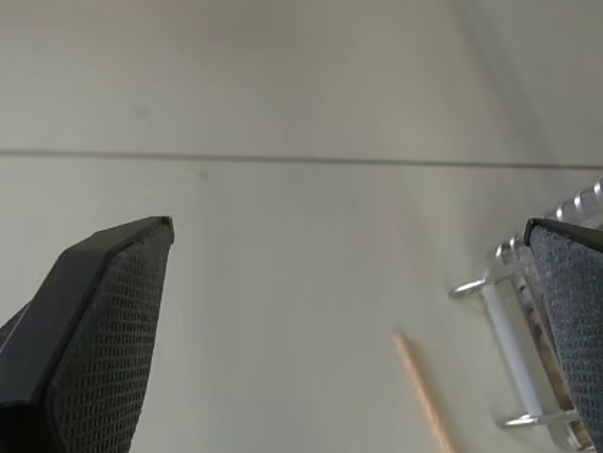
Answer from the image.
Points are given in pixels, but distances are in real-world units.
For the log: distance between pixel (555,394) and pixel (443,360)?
Approximately 0.048 meters
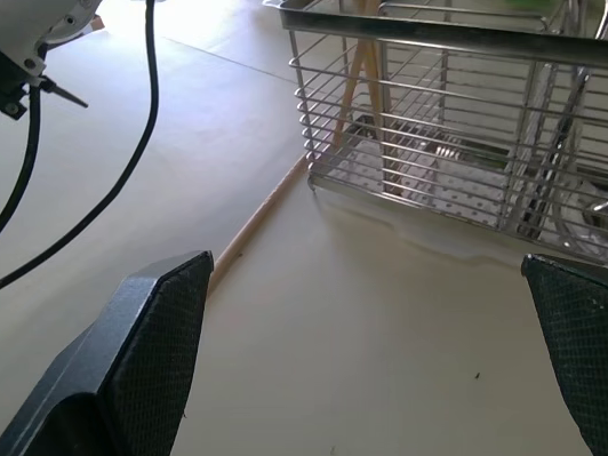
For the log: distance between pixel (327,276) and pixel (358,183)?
Approximately 0.086 meters
